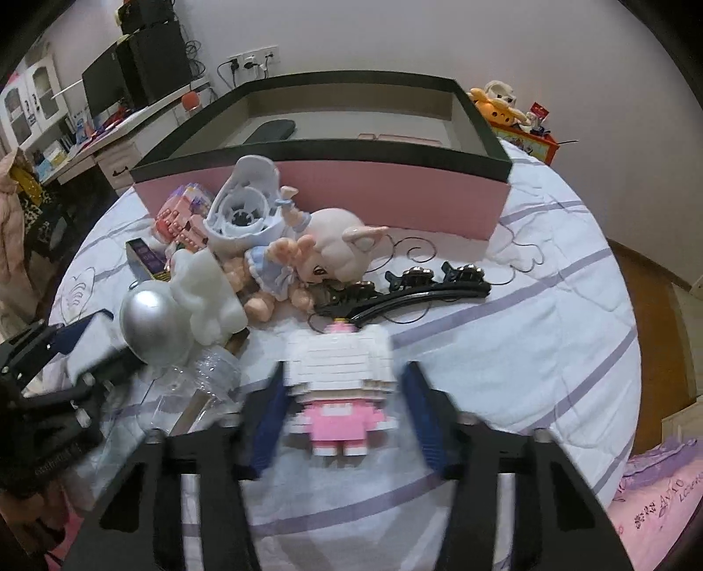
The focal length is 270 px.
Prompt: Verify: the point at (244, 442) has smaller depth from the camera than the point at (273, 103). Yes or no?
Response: Yes

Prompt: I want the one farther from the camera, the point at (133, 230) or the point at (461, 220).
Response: The point at (133, 230)

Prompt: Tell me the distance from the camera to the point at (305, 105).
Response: Roughly 29.1 cm

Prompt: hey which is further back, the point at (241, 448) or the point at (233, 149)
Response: The point at (233, 149)

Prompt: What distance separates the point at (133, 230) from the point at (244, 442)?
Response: Roughly 23.9 cm

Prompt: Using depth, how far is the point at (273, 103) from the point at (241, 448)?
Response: Roughly 39.5 cm

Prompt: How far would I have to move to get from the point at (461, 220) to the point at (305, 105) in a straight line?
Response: Roughly 28.3 cm

